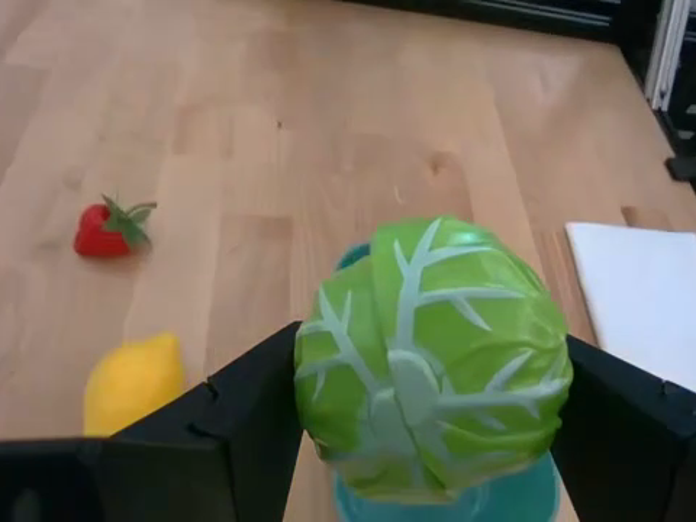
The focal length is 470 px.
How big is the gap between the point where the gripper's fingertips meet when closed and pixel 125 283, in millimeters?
244

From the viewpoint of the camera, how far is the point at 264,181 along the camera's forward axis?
35.3 cm

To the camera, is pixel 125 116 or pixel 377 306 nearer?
pixel 377 306

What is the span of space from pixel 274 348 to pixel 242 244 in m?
0.241

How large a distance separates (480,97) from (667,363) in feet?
0.924

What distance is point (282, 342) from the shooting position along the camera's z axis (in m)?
0.094

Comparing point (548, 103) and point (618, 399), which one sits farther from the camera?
point (548, 103)

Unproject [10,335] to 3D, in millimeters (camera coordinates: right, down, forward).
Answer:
(-187, 42, 272)

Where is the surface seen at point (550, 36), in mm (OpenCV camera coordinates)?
(231, -255, 519)

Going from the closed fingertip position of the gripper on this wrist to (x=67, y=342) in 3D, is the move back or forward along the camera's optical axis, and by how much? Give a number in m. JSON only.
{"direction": "forward", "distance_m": 0.165}

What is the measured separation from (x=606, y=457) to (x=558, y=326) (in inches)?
0.86

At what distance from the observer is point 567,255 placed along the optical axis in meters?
0.358

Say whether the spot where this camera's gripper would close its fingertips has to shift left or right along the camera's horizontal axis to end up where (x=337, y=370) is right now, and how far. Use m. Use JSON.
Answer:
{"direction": "left", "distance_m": 0.020}

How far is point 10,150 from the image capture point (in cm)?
33.7

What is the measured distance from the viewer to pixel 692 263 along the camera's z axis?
0.360 metres

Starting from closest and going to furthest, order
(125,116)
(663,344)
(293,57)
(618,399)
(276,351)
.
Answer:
(618,399) → (276,351) → (663,344) → (125,116) → (293,57)

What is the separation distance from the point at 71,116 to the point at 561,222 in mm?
387

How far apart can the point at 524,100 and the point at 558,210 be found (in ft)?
0.445

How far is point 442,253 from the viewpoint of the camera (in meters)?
0.079

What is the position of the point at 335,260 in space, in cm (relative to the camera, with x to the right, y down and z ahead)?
(-0.8, 0.0, 32.6)

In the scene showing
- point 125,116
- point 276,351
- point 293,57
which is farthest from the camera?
point 293,57

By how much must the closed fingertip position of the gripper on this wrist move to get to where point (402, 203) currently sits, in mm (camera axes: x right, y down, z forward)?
(25, -64, 253)

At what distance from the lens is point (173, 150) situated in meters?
0.357

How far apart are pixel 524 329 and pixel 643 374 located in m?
0.023

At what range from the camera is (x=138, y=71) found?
0.394 meters

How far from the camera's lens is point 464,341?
7.1 centimetres

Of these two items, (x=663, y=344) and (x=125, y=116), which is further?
(x=125, y=116)
